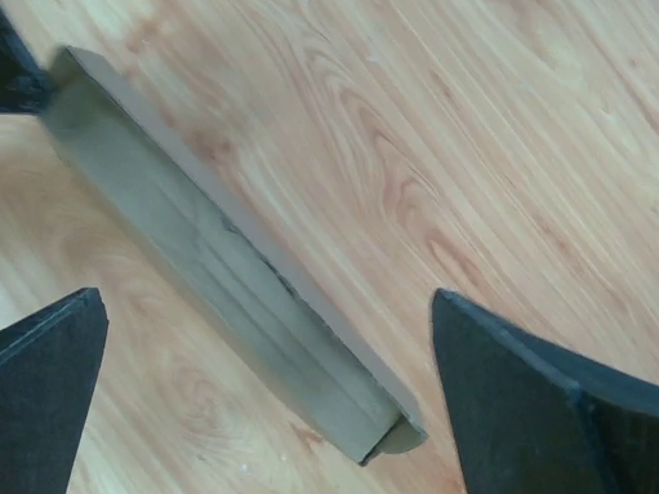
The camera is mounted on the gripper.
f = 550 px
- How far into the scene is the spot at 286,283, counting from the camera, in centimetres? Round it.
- Looks like 22 centimetres.
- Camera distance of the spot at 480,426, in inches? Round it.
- Its depth is about 5 inches.
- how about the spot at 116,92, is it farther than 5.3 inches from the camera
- yes
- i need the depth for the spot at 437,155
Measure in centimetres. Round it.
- That's 41 centimetres.
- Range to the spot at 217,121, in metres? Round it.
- That's 0.36 metres.
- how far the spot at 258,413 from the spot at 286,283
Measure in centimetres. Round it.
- Roughly 16 centimetres.
